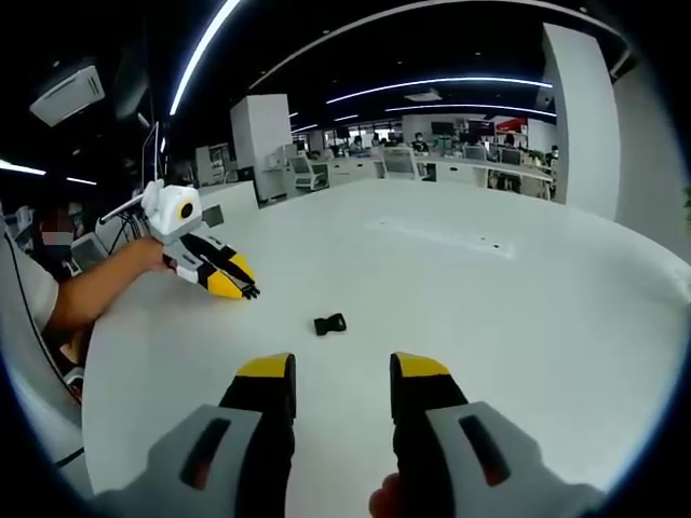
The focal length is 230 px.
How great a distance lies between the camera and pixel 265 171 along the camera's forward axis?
402.0cm

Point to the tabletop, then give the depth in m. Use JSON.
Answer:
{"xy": [518, 281], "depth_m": 0.229}

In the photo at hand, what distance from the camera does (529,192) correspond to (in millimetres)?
2590

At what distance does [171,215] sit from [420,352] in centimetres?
31.9

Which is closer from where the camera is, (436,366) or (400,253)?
(436,366)

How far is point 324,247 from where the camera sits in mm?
383

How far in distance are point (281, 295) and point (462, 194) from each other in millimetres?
640

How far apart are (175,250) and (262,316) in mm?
161

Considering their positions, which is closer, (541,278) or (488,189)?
(541,278)

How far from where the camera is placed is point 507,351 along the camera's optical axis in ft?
0.49

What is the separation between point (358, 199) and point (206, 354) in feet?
1.98

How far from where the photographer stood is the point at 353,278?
28.7 cm

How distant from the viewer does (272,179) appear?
4.21 metres

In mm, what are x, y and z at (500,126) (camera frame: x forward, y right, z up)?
(3512, 3429, 2963)

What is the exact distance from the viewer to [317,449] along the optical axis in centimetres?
10.8

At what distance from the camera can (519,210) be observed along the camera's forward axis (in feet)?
1.56

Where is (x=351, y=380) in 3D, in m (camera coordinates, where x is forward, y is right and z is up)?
(0.158, 0.005, -0.091)

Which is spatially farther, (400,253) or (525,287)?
(400,253)
